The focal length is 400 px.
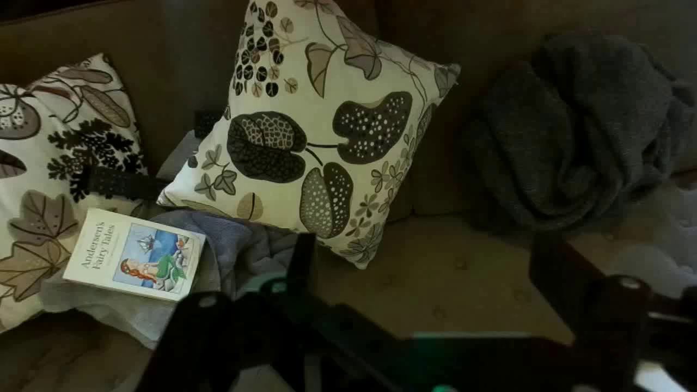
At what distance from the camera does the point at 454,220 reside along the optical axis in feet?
3.039

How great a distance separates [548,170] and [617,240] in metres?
0.237

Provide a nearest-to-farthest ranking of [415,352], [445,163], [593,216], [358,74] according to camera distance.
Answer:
[415,352], [358,74], [593,216], [445,163]

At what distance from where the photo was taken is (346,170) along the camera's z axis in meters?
0.641

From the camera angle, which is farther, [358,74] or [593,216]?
[593,216]

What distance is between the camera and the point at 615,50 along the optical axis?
2.405 feet

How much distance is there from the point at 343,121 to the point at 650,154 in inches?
22.26

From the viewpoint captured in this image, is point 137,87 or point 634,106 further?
point 137,87

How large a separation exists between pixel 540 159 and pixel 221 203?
571 millimetres

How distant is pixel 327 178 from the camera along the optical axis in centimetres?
63.1

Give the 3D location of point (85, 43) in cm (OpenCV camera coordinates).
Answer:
(-50.5, -29.5, 75.9)

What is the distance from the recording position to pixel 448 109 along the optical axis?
0.835 meters

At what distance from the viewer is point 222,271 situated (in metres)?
0.782

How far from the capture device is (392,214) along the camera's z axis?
0.945m

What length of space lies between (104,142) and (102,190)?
0.088 meters

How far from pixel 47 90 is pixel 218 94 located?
0.277 meters

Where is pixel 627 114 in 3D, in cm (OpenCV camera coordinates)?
(46.6, -14.4, 67.9)

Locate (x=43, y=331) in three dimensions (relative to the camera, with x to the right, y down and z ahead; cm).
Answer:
(-65.5, 28.1, 85.0)

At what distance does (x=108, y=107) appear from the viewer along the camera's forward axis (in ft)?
2.441

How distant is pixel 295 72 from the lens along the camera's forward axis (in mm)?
580

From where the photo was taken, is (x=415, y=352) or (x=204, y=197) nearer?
(x=415, y=352)

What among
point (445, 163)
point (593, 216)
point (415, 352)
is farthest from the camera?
point (445, 163)

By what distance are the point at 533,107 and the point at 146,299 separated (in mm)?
780
